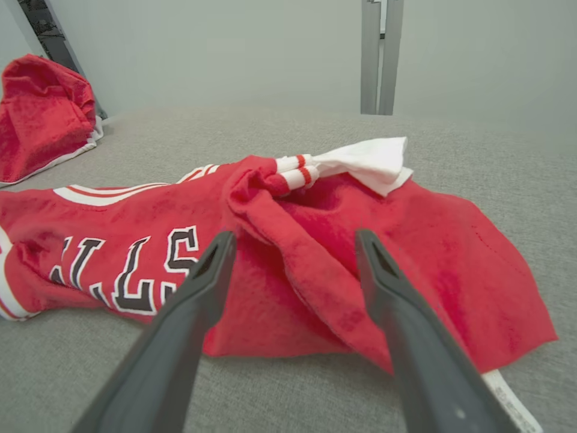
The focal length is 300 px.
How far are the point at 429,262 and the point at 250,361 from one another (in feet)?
0.357

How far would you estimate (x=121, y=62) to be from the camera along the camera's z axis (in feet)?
2.985

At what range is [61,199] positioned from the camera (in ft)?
0.824

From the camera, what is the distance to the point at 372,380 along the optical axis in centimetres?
14.7

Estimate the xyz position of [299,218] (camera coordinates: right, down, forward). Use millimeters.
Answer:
(5, 1, 138)

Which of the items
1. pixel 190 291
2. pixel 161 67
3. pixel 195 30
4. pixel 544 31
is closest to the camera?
pixel 190 291

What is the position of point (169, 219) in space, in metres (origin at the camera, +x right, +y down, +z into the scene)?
(-0.080, 0.002, 0.198)

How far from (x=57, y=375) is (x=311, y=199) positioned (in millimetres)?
191

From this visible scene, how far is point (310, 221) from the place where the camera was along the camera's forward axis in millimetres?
138

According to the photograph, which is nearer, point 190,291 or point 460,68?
point 190,291

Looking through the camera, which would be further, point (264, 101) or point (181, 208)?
point (264, 101)

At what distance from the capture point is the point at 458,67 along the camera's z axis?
574 mm

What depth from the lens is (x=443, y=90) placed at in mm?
609

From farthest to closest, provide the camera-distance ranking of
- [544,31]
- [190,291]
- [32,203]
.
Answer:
[544,31] > [32,203] > [190,291]

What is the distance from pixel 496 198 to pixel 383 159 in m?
0.136

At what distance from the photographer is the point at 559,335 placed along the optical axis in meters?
0.149

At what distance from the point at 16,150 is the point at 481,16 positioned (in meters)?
0.764

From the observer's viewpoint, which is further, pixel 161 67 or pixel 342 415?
pixel 161 67

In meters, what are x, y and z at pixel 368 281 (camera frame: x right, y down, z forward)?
(0.024, 0.019, 0.089)

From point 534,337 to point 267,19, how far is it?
0.748 meters

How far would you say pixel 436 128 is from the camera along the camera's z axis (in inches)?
13.50

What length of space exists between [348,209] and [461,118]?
61.5cm

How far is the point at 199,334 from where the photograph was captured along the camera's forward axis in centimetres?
7.6
